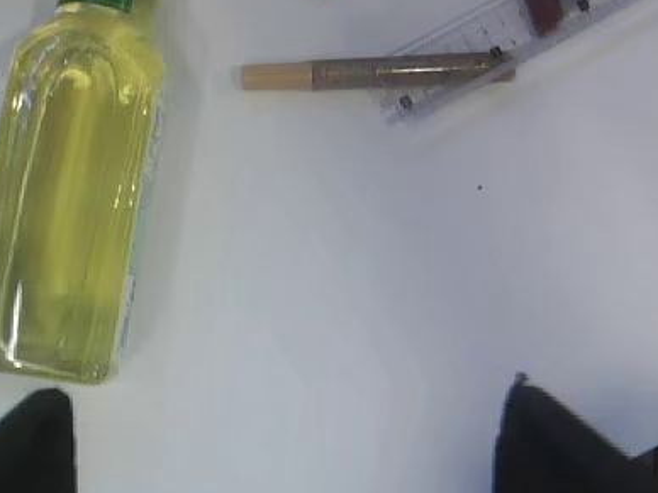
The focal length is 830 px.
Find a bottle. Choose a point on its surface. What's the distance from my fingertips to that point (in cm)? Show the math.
Where the fingertips would meet: at (288, 445), depth: about 12.0 cm
Bottle: at (46, 293), depth: about 30.6 cm
Forward = object depth - fingertip depth = 30.6 - 12.0 = 18.6 cm
Right of the fingertips: about -8.5 cm
Down from the fingertips: about -0.7 cm
Total distance = sqrt(forward^2 + right^2 + down^2) = sqrt(18.6^2 + (-8.5)^2 + (-0.7)^2) = 20.5 cm
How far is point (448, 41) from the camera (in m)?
0.40
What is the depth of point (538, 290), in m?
0.38
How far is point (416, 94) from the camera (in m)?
0.39
